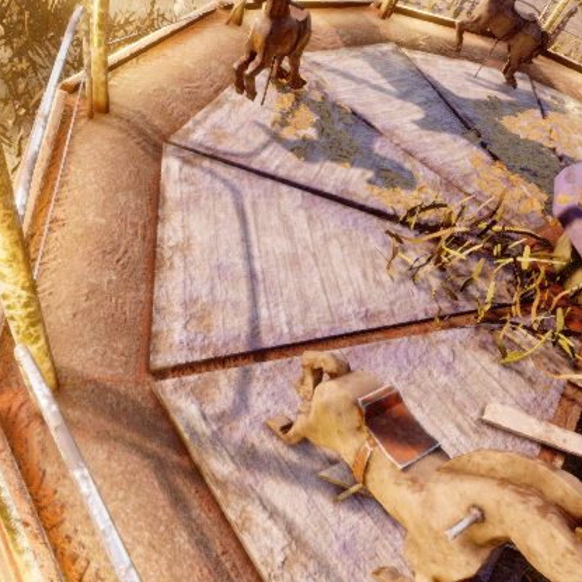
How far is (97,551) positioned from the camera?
138 centimetres

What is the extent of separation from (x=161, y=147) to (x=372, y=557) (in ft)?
8.61

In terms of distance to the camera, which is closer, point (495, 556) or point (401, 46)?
point (495, 556)

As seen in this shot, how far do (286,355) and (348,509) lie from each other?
0.77 m

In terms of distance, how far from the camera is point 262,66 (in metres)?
3.01

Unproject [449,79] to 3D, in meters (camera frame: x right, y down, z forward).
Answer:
(1.59, -2.15, 4.97)

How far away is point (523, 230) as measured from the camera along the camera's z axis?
3.43 m

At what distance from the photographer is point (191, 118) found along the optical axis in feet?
10.5

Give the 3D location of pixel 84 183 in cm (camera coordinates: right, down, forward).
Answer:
(-113, -58, 239)

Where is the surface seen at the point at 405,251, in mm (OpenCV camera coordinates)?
(727, -241, 3018)

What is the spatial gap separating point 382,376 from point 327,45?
11.9 feet

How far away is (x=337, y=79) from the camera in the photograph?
167 inches

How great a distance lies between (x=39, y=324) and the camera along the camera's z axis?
1309 mm

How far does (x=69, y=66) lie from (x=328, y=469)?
5.76 meters

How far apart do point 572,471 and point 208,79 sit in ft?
13.0

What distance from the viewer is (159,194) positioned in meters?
2.70

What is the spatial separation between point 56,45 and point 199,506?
5.89 m

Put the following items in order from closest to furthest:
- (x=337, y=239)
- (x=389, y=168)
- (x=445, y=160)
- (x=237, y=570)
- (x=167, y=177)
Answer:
(x=237, y=570)
(x=167, y=177)
(x=337, y=239)
(x=389, y=168)
(x=445, y=160)

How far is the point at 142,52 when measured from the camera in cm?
335

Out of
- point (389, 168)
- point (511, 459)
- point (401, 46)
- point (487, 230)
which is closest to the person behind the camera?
point (511, 459)

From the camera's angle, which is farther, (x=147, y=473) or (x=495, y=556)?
(x=147, y=473)

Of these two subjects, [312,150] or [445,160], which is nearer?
[312,150]

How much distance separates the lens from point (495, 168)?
158 inches
